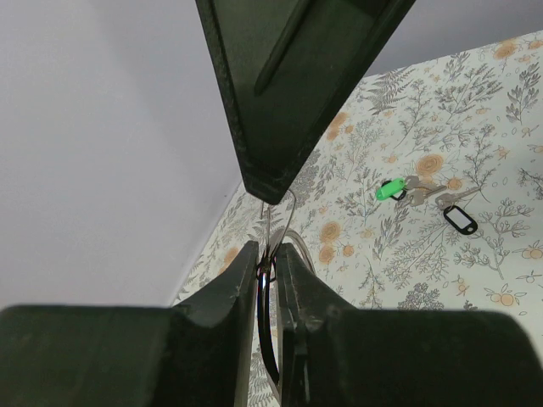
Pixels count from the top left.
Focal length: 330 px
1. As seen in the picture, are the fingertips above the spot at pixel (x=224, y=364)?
yes
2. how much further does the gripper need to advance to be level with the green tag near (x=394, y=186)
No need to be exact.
26 centimeters
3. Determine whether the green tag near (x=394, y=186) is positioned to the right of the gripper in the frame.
yes
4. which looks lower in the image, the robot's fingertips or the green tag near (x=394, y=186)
the robot's fingertips
